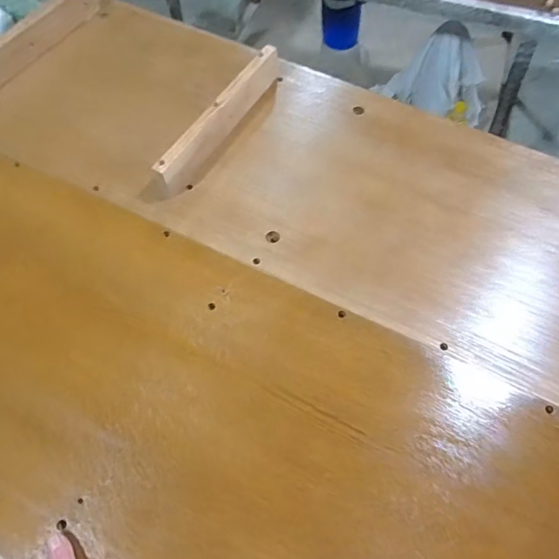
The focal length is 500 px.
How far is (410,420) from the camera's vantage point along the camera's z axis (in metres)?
0.557

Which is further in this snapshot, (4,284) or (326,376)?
(4,284)

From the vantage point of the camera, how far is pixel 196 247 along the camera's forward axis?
69.5 cm

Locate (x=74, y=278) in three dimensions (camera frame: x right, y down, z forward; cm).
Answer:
(-25.8, -0.2, 66.6)

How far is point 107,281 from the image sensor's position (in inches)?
26.17

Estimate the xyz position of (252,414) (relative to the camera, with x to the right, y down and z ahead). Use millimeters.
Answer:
(-28, 153, 579)

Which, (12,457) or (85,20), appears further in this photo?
(85,20)

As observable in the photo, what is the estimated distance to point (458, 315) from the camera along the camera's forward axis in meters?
0.627

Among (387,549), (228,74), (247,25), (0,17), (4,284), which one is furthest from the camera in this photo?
(247,25)

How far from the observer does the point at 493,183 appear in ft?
2.373

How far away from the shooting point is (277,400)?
585mm

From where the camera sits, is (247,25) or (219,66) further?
(247,25)

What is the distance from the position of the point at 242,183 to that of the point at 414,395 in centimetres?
39.4

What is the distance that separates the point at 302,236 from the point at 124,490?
0.369 meters

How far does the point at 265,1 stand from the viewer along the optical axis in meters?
1.875

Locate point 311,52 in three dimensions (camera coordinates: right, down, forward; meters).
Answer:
(0.120, -0.848, 1.815)

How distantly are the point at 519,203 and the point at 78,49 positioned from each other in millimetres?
796

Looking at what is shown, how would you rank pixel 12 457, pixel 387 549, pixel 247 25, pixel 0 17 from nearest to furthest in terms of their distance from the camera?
pixel 387 549
pixel 12 457
pixel 0 17
pixel 247 25

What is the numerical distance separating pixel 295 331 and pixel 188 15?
2.126 m

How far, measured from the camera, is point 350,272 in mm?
673

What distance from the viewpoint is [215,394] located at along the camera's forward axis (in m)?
0.594

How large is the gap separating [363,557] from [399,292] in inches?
12.16

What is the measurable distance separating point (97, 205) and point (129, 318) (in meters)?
0.193
